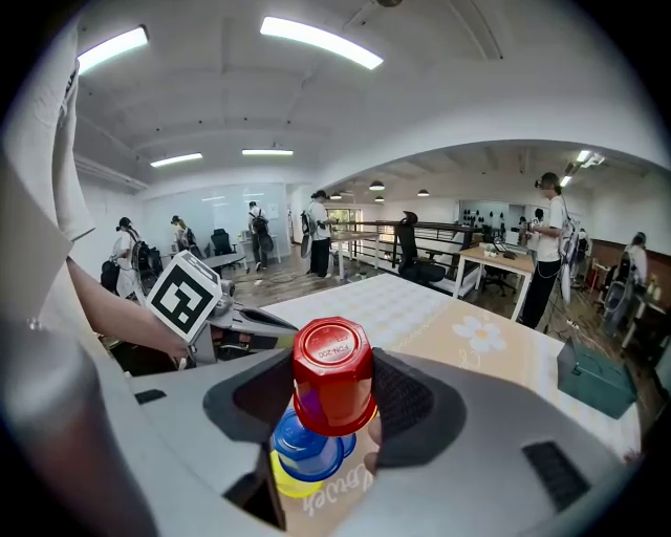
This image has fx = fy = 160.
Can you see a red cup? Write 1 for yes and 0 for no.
1
